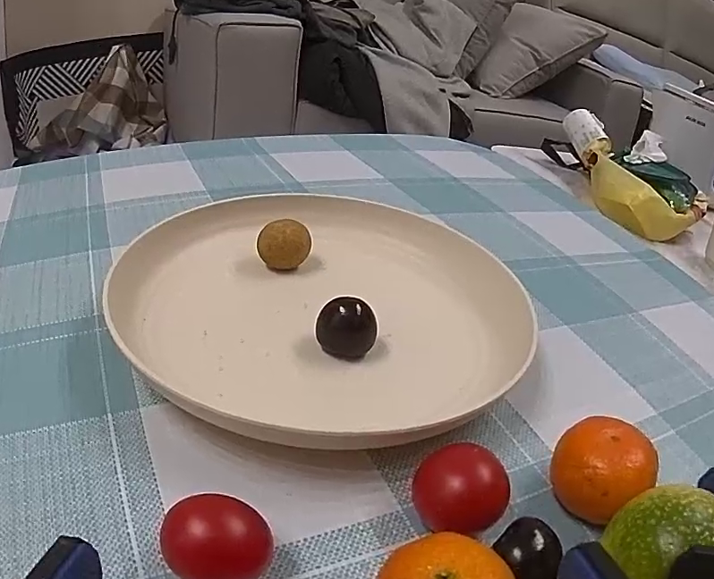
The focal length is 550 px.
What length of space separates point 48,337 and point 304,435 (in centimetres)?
14.7

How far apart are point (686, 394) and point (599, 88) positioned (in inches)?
63.83

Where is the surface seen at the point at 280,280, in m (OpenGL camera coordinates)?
(-0.040, 0.005, -0.289)

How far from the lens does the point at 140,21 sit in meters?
1.544

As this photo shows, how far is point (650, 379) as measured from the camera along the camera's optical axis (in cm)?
26.7

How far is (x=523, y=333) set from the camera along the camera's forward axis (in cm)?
24.0

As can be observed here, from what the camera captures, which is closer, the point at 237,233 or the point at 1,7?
the point at 237,233

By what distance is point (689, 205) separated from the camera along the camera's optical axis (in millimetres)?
704

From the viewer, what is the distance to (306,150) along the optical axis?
506 millimetres

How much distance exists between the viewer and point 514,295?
266mm

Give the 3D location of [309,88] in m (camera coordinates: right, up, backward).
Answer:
(-0.099, 0.446, -1.154)

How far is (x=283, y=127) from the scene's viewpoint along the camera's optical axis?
1171 millimetres

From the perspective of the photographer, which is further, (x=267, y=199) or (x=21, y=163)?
(x=21, y=163)

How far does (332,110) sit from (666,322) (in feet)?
3.260

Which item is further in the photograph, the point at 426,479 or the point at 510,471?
the point at 510,471

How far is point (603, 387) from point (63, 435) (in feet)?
0.811

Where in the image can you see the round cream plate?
(165, 360)

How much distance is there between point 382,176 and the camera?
0.466 metres
